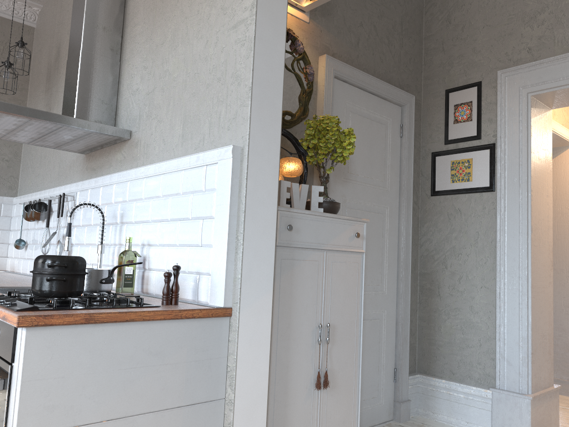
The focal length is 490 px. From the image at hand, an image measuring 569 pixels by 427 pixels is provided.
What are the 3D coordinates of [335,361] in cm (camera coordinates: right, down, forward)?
(15, 72, 240)

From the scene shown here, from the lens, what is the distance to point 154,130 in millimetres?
2642

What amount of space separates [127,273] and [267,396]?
3.00 ft

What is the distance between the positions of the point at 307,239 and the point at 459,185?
5.39 ft

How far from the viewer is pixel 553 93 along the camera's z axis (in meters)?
3.14

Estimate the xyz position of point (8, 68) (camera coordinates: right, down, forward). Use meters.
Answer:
(-2.34, -1.14, 3.88)

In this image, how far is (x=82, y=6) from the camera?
9.72ft

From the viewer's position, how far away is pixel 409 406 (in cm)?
340

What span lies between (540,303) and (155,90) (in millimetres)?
2692

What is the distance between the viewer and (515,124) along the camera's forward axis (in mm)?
3223

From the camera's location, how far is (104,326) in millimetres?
1638

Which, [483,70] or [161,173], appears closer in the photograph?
[161,173]

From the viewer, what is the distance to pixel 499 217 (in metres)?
3.23

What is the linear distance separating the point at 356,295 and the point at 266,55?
125cm

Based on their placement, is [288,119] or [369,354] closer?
[288,119]

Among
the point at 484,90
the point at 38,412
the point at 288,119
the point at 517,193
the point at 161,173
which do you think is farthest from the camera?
the point at 484,90

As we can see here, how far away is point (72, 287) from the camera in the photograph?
67.9 inches

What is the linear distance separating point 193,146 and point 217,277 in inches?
26.9

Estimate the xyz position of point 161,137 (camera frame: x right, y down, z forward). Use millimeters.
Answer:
(-752, -400, 2574)

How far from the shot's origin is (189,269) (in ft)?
7.11

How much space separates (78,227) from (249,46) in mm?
1855

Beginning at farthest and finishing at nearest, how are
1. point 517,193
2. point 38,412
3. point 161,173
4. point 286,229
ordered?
point 517,193
point 161,173
point 286,229
point 38,412

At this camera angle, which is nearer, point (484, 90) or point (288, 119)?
point (288, 119)
